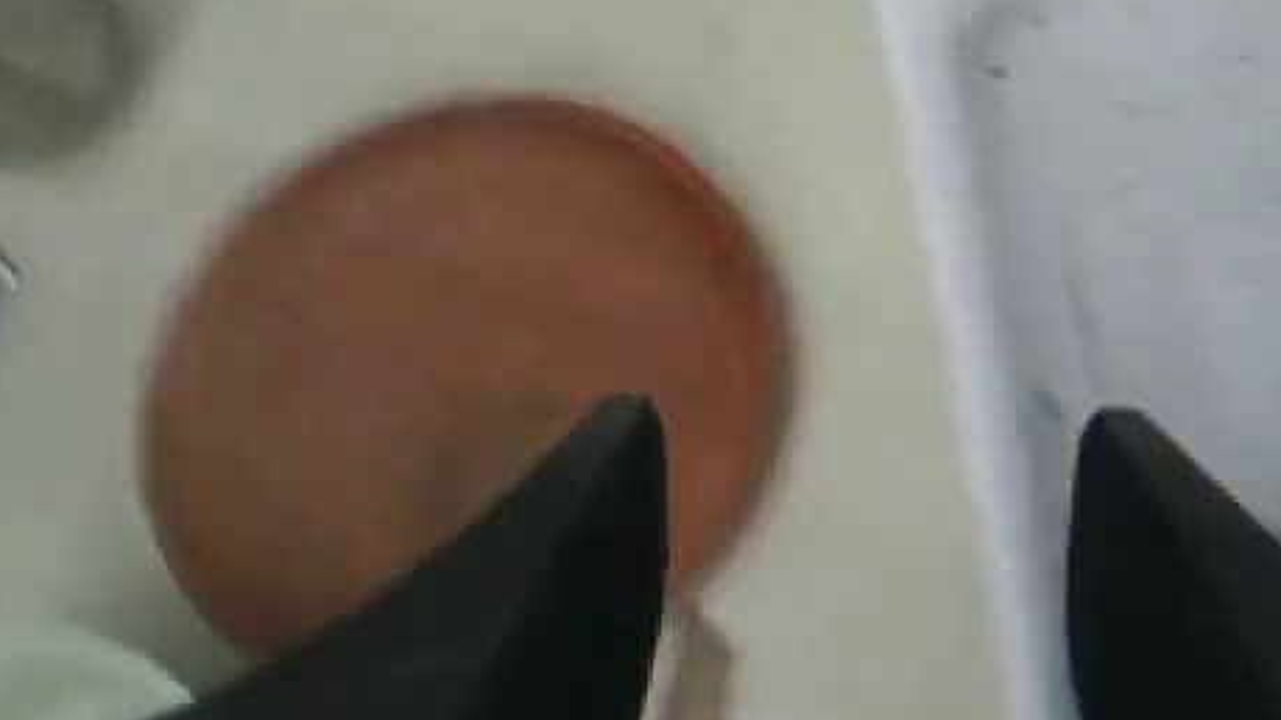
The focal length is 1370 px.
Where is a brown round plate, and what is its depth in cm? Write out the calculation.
Pixel: (506, 260)
Edges: (147, 413), (781, 310)
Size in the image = √((781 - 147)² + (413 - 310)²) = 642 px
Physical size ≈ 16.4 cm
Depth = focal length × physical size / size in the image = 1370 × 16.4 / 642 = 35.0 cm
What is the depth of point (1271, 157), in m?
0.316
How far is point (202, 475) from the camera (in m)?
0.345
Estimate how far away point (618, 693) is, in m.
0.102
